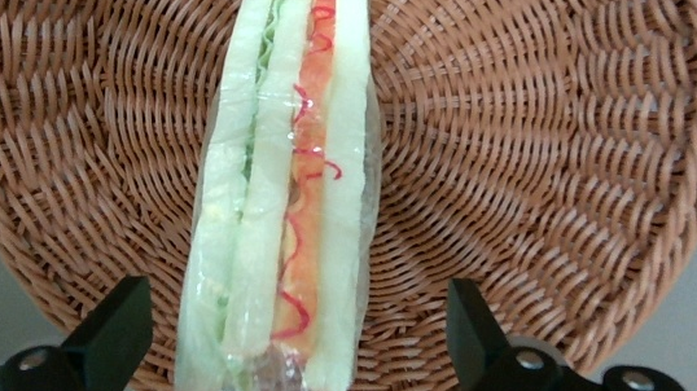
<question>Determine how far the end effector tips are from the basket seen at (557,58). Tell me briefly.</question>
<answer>roughly 5.6 inches</answer>
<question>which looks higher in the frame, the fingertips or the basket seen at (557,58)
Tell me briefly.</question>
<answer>The basket seen at (557,58) is higher in the frame.</answer>
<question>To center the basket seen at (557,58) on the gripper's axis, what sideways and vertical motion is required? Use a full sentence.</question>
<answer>Move the gripper 4.2 inches to the right and 2.8 inches up.</answer>
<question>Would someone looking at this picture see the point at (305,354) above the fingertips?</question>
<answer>No.</answer>
